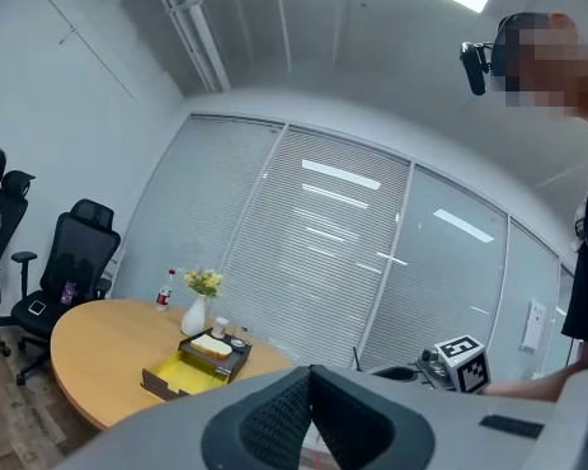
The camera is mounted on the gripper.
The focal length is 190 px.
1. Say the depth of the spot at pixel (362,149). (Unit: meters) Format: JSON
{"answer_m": 1.502}
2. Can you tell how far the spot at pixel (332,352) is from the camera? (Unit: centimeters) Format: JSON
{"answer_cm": 109.1}
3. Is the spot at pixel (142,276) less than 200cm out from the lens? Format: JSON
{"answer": true}
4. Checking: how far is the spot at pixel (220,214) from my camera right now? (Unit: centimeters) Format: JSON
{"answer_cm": 144.8}
